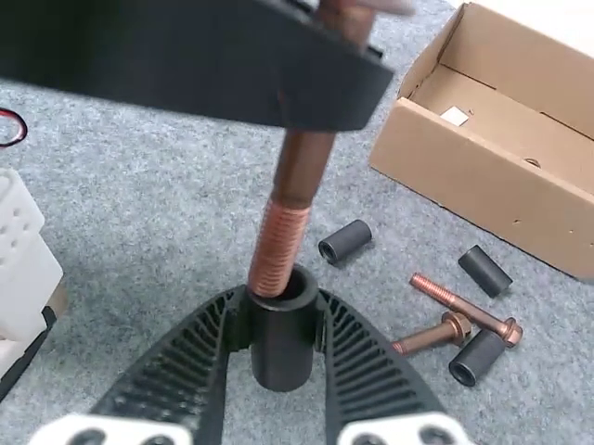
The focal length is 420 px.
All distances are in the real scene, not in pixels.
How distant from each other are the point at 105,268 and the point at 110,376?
0.063m

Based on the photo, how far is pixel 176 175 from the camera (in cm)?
29.5

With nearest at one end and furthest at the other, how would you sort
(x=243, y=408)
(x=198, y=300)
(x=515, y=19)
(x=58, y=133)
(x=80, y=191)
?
(x=243, y=408) < (x=198, y=300) < (x=80, y=191) < (x=58, y=133) < (x=515, y=19)

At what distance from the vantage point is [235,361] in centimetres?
23.5

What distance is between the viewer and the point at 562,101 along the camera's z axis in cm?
40.5

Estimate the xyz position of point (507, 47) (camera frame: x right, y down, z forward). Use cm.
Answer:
(19.0, -16.5, 39.6)

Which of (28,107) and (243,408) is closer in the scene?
(243,408)

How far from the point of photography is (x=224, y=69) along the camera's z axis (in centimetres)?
5.5

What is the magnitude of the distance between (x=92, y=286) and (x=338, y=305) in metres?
0.180

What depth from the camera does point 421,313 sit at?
10.83 inches

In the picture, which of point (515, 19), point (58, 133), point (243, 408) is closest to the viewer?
point (243, 408)

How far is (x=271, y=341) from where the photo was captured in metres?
0.118

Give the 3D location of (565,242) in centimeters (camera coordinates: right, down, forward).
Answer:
(18.2, 1.4, 29.5)

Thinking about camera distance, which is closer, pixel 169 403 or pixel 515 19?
pixel 169 403

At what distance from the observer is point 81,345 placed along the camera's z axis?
0.223 metres

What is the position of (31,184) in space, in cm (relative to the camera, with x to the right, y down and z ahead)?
(-17.4, -2.4, 26.6)

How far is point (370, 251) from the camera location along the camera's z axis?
0.964 feet

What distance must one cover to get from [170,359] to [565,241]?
294 mm

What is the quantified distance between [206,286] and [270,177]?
99mm

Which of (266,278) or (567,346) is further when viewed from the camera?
(567,346)

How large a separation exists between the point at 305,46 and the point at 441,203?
0.943 ft

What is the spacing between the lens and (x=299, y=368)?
0.422 ft
